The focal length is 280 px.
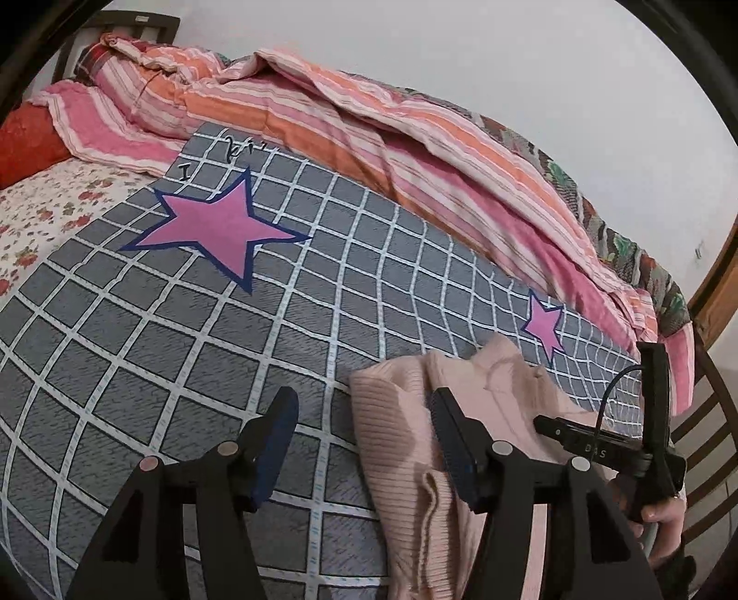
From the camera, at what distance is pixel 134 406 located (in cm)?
10.3

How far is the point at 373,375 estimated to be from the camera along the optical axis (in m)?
0.172

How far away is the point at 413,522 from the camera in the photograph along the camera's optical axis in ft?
0.359

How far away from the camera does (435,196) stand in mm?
350

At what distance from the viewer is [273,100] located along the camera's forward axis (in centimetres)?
29.2

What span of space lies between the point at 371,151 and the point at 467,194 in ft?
0.468

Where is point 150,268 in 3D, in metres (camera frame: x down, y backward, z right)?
(-0.039, -0.164, -0.159)

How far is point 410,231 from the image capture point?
0.331 m

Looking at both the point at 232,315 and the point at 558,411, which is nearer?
the point at 232,315

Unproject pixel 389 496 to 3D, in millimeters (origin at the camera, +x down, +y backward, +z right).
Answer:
(87, -122, 12)

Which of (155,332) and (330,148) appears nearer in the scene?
(155,332)

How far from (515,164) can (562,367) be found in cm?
33.4

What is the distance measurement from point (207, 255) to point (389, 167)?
25.4cm

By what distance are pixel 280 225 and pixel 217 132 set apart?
17.8 centimetres

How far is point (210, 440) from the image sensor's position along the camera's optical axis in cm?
11.5

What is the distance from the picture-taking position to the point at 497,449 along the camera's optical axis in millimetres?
74

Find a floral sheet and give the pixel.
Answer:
(50, 203)
